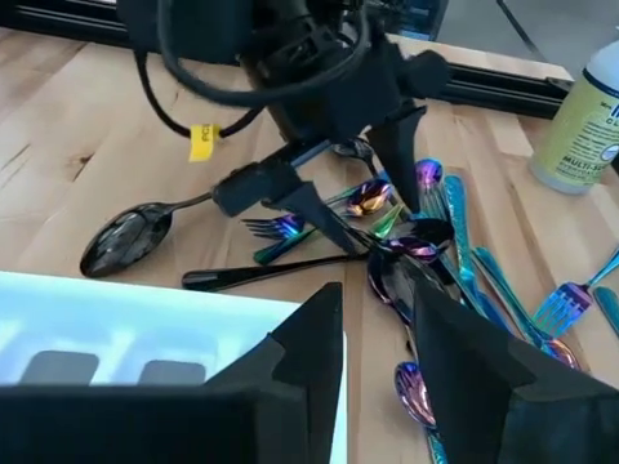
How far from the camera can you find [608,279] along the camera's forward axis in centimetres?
33.5

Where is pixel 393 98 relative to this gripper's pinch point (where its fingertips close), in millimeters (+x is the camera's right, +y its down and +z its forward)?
(30, -94, 130)

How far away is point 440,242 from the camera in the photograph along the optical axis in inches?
12.48

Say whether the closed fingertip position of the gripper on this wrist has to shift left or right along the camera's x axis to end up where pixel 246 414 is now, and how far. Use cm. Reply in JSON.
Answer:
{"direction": "left", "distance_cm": 2.4}

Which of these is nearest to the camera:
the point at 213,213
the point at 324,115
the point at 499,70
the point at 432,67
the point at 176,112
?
the point at 324,115

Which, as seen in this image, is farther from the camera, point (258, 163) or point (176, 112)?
point (176, 112)

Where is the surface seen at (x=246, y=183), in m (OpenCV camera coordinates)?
(-0.037, -0.029, 0.257)

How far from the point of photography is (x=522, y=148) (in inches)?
18.04

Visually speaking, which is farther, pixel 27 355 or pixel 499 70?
pixel 499 70

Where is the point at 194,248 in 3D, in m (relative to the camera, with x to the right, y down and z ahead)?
(-0.083, 0.012, 0.311)

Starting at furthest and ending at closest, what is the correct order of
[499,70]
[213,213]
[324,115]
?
1. [499,70]
2. [213,213]
3. [324,115]

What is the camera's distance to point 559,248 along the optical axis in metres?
0.353

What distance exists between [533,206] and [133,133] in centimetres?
38.2

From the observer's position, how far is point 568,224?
1.235 ft

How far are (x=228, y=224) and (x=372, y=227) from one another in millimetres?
112

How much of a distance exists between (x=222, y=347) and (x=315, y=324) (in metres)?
0.190

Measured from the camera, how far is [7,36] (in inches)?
19.04

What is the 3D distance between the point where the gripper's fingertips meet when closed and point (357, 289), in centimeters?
19.5

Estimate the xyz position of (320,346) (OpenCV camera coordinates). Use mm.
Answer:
(2, 19, 71)

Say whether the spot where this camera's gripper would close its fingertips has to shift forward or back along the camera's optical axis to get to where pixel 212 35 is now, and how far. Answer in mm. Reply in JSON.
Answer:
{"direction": "forward", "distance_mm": 91}

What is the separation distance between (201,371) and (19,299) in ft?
0.336

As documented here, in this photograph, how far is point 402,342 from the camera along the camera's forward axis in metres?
0.275

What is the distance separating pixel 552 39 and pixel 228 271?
3374 mm

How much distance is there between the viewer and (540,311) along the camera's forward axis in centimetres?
29.7

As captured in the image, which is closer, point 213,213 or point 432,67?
point 432,67

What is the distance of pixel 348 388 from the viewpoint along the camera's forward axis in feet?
0.820

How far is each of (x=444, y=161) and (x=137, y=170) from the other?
0.949 ft
